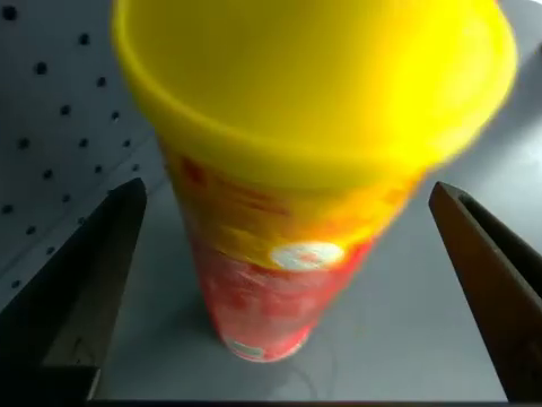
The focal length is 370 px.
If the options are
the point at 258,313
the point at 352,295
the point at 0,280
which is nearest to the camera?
the point at 258,313

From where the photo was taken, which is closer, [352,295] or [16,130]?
[16,130]

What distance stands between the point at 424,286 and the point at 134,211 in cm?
22.0

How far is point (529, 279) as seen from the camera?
0.085 m

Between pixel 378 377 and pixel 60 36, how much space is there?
257 millimetres

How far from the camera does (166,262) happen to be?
0.871ft

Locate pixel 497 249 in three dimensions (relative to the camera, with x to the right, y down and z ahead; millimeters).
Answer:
(55, 11, 92)

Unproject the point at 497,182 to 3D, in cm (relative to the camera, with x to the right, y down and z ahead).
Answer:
(18.9, -1.7, 31.5)

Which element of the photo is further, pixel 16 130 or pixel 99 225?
pixel 16 130

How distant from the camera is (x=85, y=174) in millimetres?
230

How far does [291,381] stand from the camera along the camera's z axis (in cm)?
22.8

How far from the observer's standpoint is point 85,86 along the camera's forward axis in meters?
0.199

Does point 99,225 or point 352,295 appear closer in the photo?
point 99,225

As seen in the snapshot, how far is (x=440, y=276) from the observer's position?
0.269 metres

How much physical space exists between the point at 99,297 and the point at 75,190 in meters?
0.165

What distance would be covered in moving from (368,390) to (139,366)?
5.64 inches

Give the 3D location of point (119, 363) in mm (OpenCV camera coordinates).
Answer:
(-96, 101, 230)

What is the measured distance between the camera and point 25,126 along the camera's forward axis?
0.584 ft

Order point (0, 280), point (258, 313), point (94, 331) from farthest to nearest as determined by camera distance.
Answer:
point (0, 280), point (258, 313), point (94, 331)

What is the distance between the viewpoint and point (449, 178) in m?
0.316

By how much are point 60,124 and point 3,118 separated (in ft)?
0.103

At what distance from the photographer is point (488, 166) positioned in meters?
0.325

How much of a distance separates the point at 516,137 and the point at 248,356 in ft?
1.008
